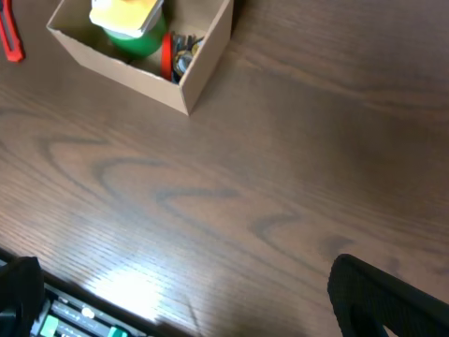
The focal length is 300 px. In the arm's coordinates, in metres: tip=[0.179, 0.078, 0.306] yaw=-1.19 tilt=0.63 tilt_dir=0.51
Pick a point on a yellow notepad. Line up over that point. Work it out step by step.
Yellow notepad: pixel (121, 15)
Spot straight below the gripper: (208, 239)
Offset right in the picture ≈ -0.096 m
Offset up in the picture ≈ 0.260 m
Picture right, in the arm's axes = (cos(yaw), sin(yaw)) = (cos(-1.19), sin(-1.19)) = (0.372, -0.928)
Picture up, in the arm's axes = (-sin(yaw), cos(yaw)) = (0.928, 0.372)
Move = offset right × picture right + offset up × picture up = -0.096 × (0.372, -0.928) + 0.260 × (0.928, 0.372) = (0.206, 0.186) m
New position = tip + move = (0.179, 0.078) + (0.206, 0.186) = (0.385, 0.264) m
Length of the move = √(0.206² + 0.186²) = 0.278 m
Lined up before the move (within 0.02 m)? 0.278 ≥ 0.02, so no
